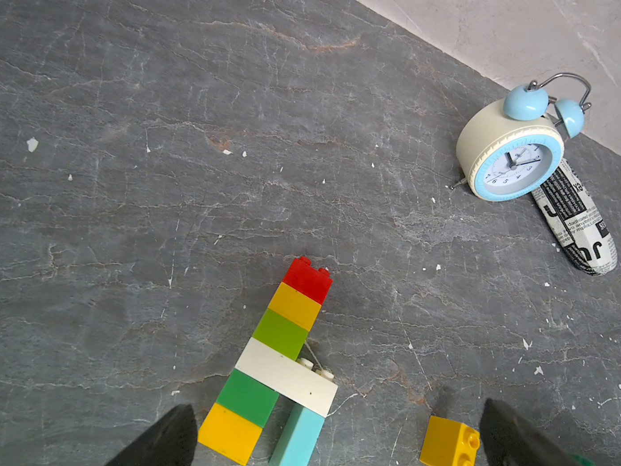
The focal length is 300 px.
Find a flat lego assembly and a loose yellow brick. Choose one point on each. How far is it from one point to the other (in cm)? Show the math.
Flat lego assembly: at (284, 351), depth ≈ 19.1 cm
Loose yellow brick: at (450, 450), depth ≈ 20.3 cm
Gap in the image plane ≈ 12.9 cm
Depth gap = 20.3 − 19.1 = 1.2 cm
Distance = √(gap in the image plane² + depth gap²) = √(12.9² + 1.2²) = 13.0 cm
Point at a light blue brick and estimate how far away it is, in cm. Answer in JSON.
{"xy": [297, 447], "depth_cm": 17.6}
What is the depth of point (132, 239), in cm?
21.3
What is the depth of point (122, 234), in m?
0.212
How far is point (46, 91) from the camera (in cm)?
22.8
